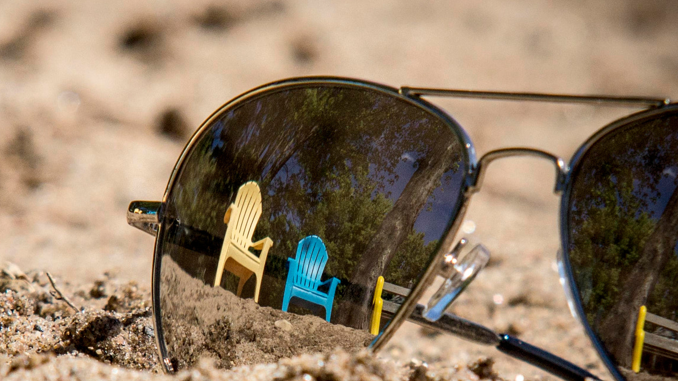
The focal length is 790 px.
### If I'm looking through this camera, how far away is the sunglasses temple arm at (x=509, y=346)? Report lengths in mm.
147 mm.

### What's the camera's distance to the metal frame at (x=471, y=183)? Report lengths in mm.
134 mm.

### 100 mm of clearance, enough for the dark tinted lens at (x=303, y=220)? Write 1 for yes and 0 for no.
1

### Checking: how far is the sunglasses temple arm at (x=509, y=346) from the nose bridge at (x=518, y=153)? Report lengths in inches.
1.4 in.

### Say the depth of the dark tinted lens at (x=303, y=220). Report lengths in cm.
13.9 cm.

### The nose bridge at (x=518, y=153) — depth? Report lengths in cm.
13.8 cm.

